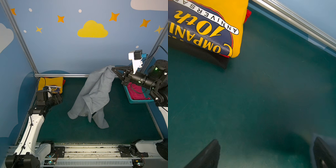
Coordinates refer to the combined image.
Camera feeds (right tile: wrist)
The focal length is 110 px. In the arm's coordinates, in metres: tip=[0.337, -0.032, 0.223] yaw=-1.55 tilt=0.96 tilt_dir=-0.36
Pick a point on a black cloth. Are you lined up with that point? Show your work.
Black cloth: at (217, 61)
Going straight down, the gripper lands at: (225, 132)
Error right in the image: about -0.045 m
Error up in the image: about 0.159 m
Image right, in the arm's axes = (cos(yaw), sin(yaw)) = (cos(-1.55), sin(-1.55)) = (0.021, -1.000)
Image up, in the arm's axes = (-sin(yaw), cos(yaw)) = (1.000, 0.021)
Move = error right * image right + error up * image up = -0.045 * (0.021, -1.000) + 0.159 * (1.000, 0.021) = (0.158, 0.048) m
New position = tip + move = (0.337, -0.032) + (0.158, 0.048) = (0.495, 0.016) m
Length of the move = sqrt(0.158^2 + 0.048^2) = 0.165 m
Lined up (within 0.02 m)? 0.165 >= 0.02, so no
